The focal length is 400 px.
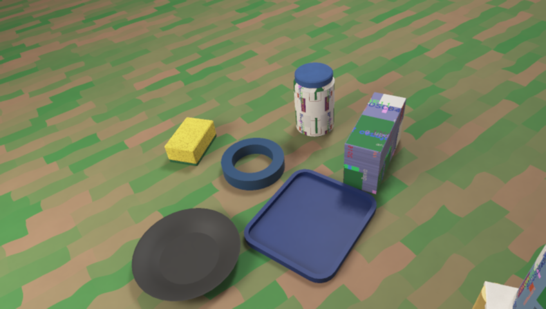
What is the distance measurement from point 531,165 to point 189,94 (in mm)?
714

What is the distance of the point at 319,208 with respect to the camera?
657 millimetres

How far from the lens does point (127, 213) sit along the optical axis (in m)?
0.691

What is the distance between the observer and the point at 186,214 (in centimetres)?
65.2

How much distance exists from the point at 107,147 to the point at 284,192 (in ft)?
1.306

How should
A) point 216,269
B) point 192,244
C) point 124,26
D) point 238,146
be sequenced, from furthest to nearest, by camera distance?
point 124,26 > point 238,146 > point 192,244 > point 216,269

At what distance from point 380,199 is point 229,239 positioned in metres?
0.255

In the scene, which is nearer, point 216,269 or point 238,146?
point 216,269

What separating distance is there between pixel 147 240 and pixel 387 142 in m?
0.407

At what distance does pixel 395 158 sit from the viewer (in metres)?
0.732

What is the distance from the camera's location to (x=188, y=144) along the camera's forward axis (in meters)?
0.750

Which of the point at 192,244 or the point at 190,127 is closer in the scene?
the point at 192,244

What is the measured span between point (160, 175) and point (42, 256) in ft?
0.752

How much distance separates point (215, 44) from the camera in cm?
113.8

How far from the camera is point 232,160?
736 mm

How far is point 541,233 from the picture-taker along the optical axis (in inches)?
23.16

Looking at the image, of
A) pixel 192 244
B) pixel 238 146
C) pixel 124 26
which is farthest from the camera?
pixel 124 26

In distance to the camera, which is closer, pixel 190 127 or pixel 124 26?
pixel 190 127

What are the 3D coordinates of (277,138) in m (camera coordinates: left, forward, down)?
(-0.010, 0.803, -0.032)

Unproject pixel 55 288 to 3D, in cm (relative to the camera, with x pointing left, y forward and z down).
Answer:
(32.2, 59.3, 19.8)

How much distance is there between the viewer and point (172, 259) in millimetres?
608

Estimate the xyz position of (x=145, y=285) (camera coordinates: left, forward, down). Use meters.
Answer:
(0.178, 0.561, 0.183)

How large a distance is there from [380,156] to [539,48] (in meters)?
0.642
